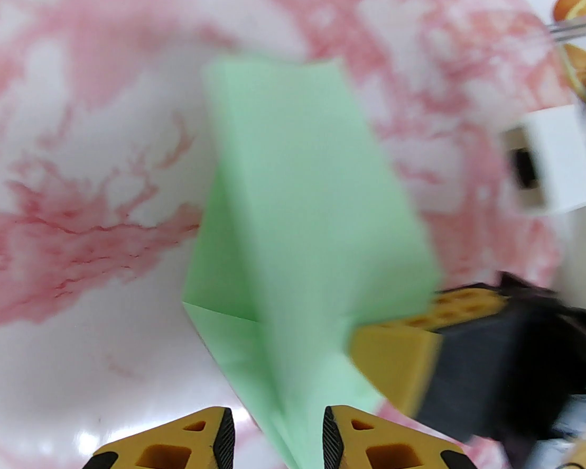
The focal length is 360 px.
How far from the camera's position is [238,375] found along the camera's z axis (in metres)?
0.122

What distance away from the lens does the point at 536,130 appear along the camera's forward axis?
104 millimetres

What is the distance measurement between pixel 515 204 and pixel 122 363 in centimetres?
28.1

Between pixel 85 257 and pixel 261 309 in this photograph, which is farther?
pixel 261 309

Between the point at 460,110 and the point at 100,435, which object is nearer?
the point at 100,435

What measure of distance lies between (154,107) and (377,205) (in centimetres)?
10.1

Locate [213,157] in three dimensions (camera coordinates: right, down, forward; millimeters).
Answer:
(-27, -26, 117)

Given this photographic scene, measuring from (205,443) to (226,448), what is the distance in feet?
0.061

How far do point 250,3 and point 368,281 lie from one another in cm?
12.8

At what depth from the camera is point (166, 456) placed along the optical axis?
6.8cm

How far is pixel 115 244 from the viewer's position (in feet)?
0.328

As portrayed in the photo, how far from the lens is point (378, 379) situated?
12.6 cm

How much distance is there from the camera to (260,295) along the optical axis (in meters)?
0.126

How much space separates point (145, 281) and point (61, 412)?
5.6cm

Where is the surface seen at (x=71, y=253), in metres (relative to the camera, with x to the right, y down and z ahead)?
(-0.067, 0.005, 0.092)

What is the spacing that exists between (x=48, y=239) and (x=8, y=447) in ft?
0.258

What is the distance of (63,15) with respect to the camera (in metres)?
0.085

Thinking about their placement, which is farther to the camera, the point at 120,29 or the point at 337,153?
the point at 337,153

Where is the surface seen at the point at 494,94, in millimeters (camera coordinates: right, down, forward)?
(161, -111, 231)

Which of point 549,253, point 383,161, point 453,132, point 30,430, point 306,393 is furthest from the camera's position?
point 549,253

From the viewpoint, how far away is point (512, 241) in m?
0.238

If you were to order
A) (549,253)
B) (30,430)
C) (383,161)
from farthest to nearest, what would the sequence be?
(549,253) > (383,161) > (30,430)

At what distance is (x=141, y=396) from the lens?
103 millimetres
